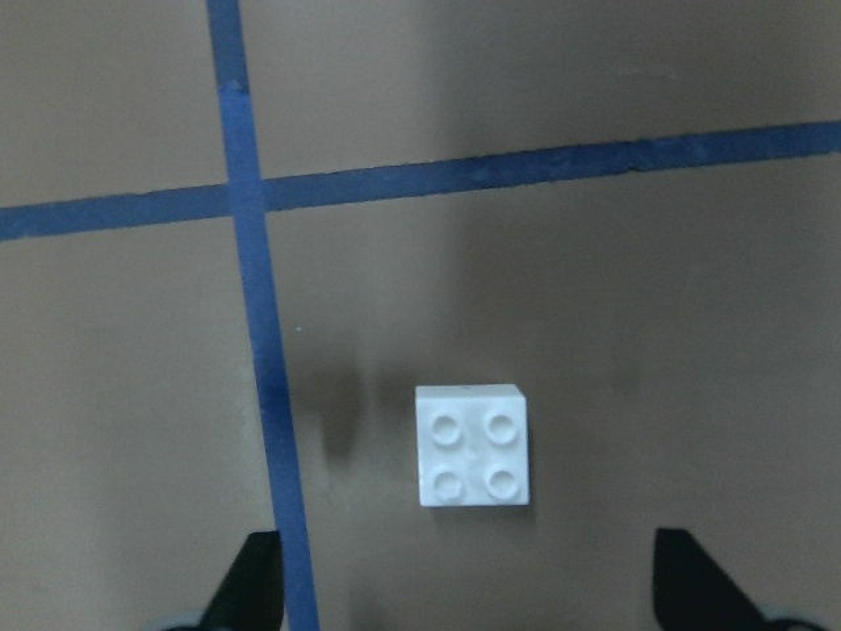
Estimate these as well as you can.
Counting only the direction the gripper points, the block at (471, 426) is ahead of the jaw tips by 20 mm.
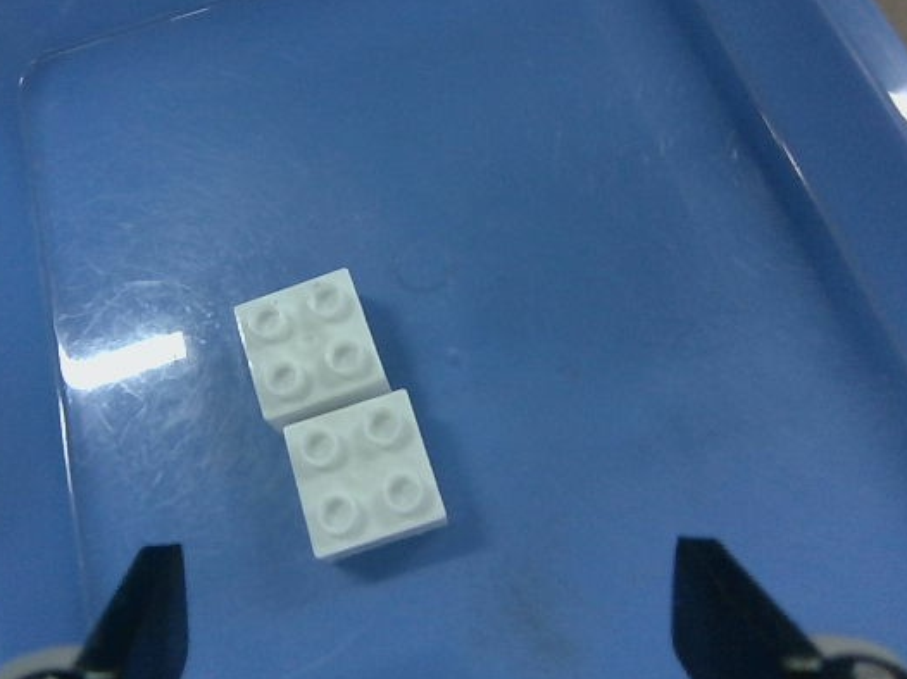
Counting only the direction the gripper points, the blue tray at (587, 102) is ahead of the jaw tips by 93 mm.
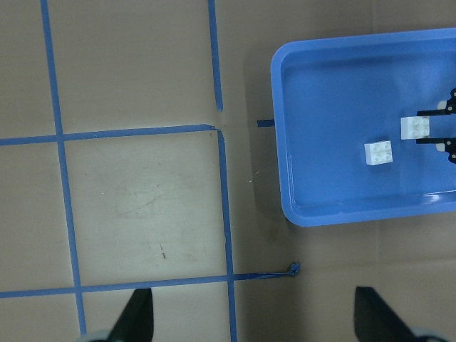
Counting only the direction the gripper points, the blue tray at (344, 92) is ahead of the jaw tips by 358 mm.
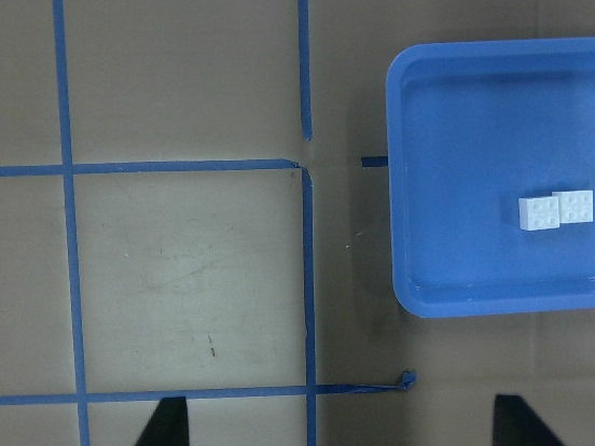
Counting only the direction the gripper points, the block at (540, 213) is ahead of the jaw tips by 347 mm.
